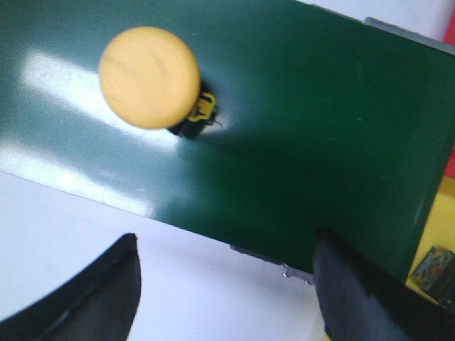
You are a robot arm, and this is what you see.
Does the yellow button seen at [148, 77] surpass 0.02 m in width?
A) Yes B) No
A

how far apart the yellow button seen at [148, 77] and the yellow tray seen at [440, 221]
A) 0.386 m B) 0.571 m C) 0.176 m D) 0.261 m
D

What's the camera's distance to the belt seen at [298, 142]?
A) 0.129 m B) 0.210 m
B

